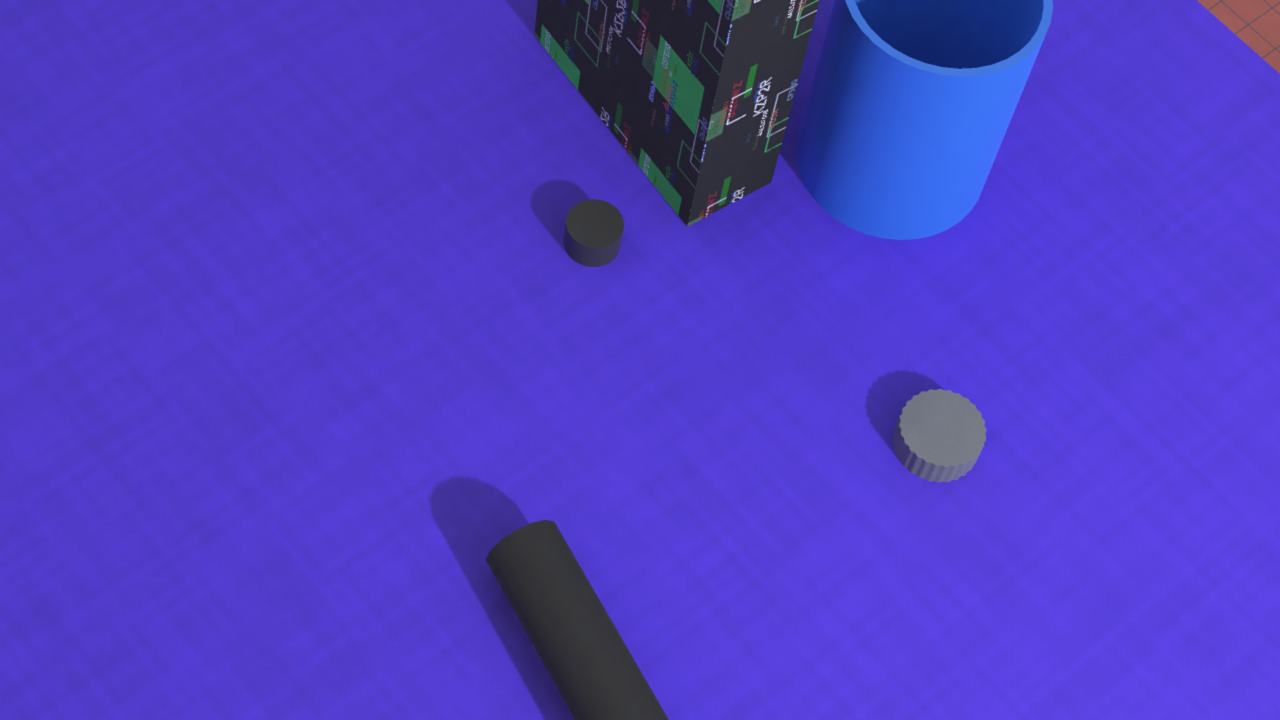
1. Say the depth of the spot at 617,61. Give it in mm.
Close to 765 mm.
2. Camera-to-cap near 593,233 range? Give it in mm.
761 mm or so.
3. distance from camera to the spot at 604,674? Give it in mm.
The camera is 667 mm from the spot at 604,674.
4. Range to the spot at 975,594? Give it in mm.
Its depth is about 721 mm.
5. What is the distance between the camera and the spot at 521,299? Give it in mm.
Close to 760 mm.
6. What's the depth of the spot at 192,381 in this frame? Give it in mm.
Roughly 731 mm from the viewpoint.
7. The spot at 116,85: more than 1000 mm from the lens or not? (Y/N)
N
